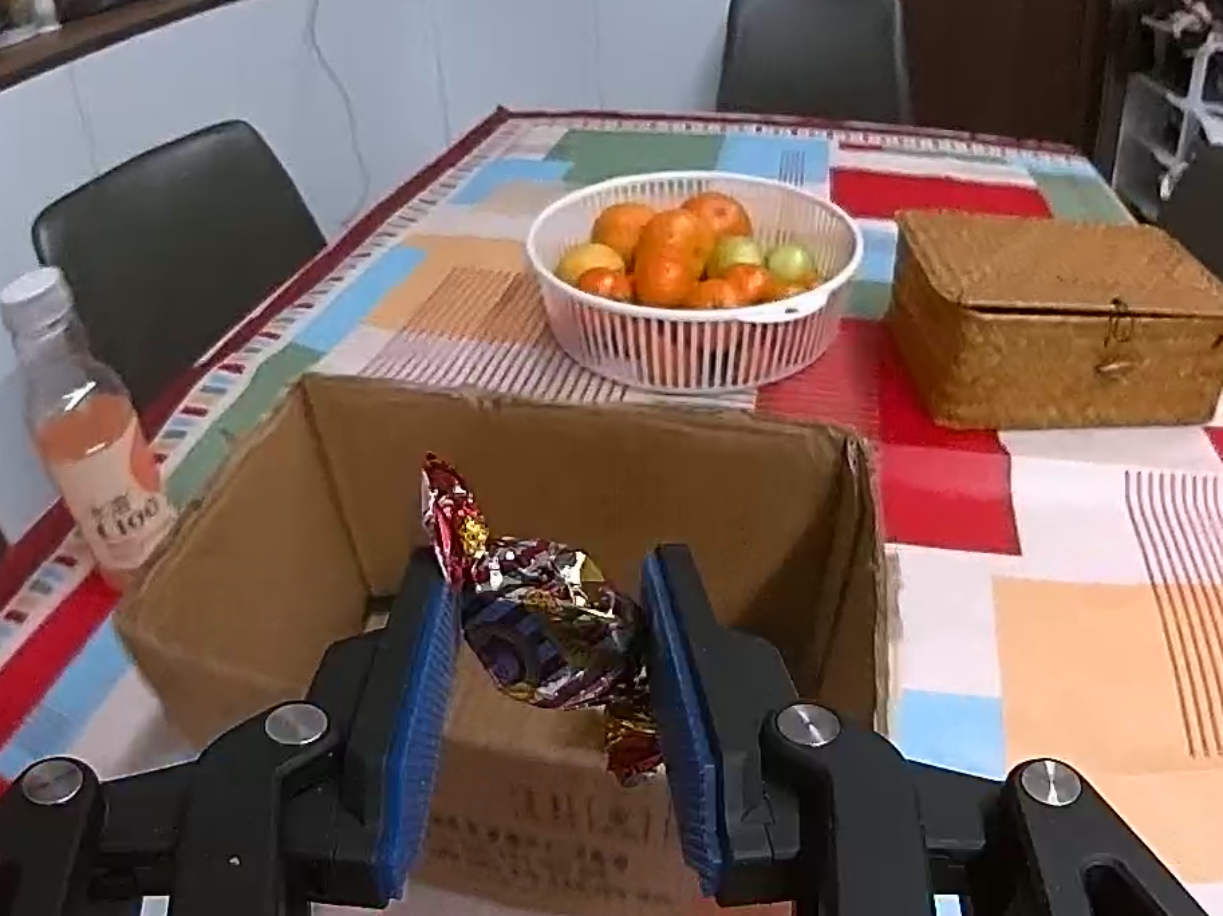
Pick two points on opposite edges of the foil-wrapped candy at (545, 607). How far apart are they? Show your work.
Real size ≈ 2.3 cm
Edges: (491, 680), (587, 554)
Apparent size = √((587 - 491)² + (680 - 554)²) = 158 px
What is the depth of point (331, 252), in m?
0.818
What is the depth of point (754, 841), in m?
0.064
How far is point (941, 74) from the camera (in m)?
2.124
